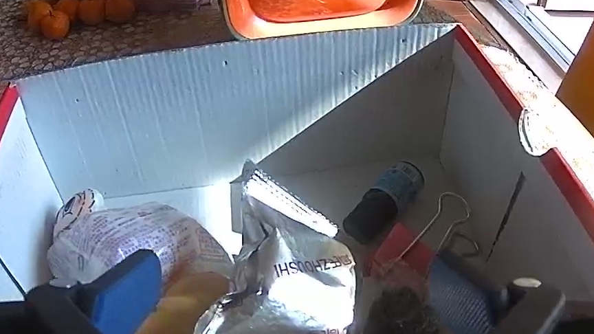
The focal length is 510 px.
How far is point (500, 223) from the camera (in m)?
0.271
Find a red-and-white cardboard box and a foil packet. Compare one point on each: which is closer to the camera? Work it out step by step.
Red-and-white cardboard box: pixel (325, 110), depth ≈ 32.7 cm
Foil packet: pixel (287, 312), depth ≈ 21.8 cm
Comparison: 21.8 < 32.7
Answer: foil packet
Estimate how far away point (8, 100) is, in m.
0.265
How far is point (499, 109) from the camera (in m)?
0.256
